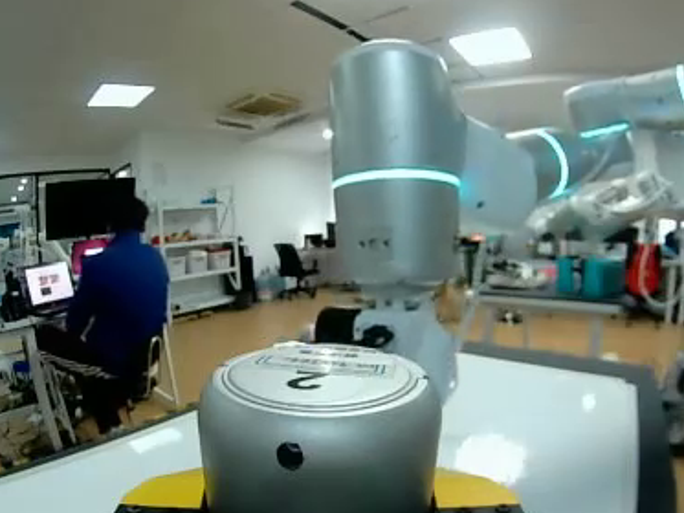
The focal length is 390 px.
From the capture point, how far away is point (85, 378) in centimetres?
145.0

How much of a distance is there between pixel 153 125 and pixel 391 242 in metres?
5.178

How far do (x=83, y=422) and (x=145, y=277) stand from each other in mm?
1215

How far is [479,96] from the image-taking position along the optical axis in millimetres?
3968

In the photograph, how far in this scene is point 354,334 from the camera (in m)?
0.277

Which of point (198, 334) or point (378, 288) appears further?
point (198, 334)

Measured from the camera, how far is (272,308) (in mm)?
5047

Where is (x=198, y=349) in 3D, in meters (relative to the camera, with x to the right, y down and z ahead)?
(-1.344, 0.849, 3.398)

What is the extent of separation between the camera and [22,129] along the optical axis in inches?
129.93

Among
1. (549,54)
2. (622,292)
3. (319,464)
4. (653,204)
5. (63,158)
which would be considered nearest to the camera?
(319,464)

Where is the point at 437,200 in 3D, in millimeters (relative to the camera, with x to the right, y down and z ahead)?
(67, -40, 267)

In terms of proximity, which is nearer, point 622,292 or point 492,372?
point 492,372

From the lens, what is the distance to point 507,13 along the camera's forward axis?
90.67 inches

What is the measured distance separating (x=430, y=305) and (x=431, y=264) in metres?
0.037

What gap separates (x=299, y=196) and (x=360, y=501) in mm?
6230

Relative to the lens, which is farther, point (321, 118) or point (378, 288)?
point (321, 118)

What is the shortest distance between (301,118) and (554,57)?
10.644 feet

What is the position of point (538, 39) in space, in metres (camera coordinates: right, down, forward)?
(1.652, -1.896, 2.620)

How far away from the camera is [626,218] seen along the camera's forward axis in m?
1.268

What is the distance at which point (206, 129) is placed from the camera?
5.033 meters

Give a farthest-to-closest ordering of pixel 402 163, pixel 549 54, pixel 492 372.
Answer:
pixel 549 54 > pixel 492 372 > pixel 402 163

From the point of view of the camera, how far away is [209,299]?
5.044 metres

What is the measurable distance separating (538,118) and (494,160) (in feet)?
16.648
